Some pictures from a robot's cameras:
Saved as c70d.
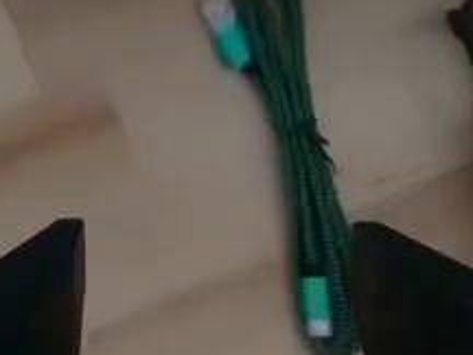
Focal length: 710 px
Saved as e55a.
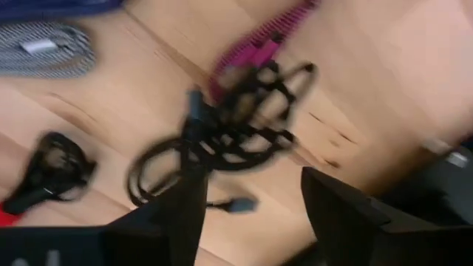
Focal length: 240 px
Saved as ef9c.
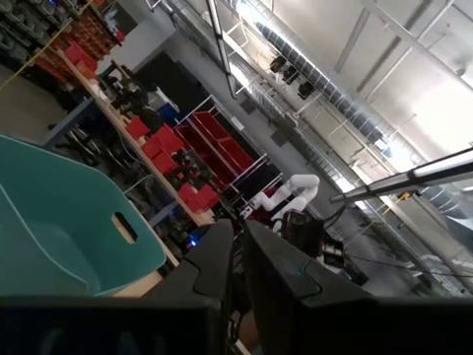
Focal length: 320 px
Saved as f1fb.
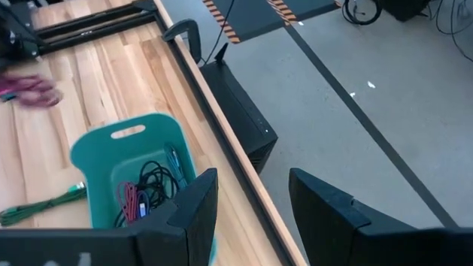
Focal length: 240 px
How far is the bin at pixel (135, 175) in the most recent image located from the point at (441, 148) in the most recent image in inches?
70.2
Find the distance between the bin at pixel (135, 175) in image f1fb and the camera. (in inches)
19.6
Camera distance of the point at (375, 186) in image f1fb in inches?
54.2
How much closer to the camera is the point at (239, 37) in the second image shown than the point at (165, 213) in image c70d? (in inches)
5.0
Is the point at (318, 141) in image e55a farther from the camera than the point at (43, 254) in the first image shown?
Yes
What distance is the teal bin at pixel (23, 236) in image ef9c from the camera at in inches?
9.6
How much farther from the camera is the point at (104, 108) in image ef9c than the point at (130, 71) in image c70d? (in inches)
88.6
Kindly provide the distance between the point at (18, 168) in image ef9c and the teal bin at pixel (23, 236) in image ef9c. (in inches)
6.3
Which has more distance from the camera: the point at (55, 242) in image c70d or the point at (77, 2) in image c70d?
point at (77, 2) in image c70d
